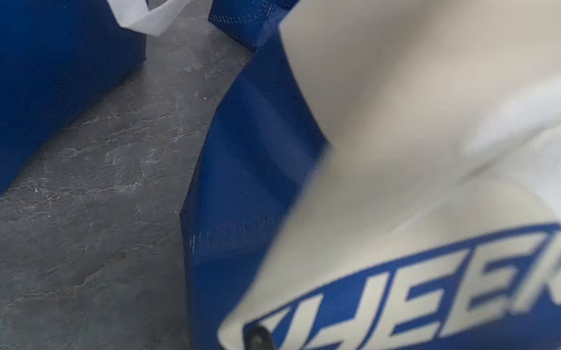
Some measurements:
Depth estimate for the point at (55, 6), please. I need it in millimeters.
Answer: 190 millimetres
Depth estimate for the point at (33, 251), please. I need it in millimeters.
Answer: 266 millimetres
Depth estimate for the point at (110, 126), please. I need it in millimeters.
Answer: 317 millimetres
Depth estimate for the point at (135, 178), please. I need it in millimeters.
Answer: 308 millimetres
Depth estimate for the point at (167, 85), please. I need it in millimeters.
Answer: 348 millimetres
